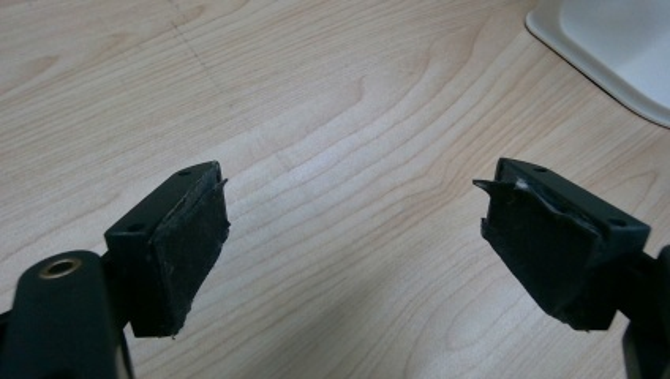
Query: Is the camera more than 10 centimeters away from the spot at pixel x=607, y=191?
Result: yep
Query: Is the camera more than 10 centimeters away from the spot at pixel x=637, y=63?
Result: yep
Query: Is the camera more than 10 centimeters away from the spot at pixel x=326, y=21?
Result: yep
